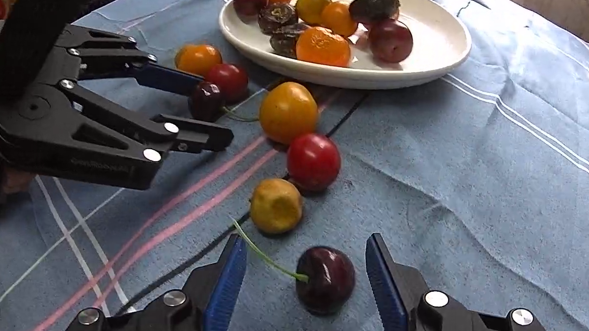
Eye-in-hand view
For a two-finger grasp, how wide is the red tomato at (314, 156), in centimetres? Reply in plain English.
The true width of the red tomato at (314, 156) is 2.8 centimetres.
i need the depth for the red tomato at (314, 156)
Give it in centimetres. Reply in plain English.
In this image, the depth of the red tomato at (314, 156) is roughly 15.7 centimetres.
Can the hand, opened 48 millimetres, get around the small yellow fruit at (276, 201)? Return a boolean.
true
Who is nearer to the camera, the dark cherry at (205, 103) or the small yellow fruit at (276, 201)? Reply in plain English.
From the camera's viewpoint, the closer of the dark cherry at (205, 103) and the small yellow fruit at (276, 201) is the small yellow fruit.
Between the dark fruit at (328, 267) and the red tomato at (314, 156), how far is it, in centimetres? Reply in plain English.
Going straight from the red tomato at (314, 156) to the dark fruit at (328, 267) covers 6.0 centimetres.
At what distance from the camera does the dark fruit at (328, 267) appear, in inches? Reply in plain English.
The dark fruit at (328, 267) has a depth from the camera of 4.7 inches.
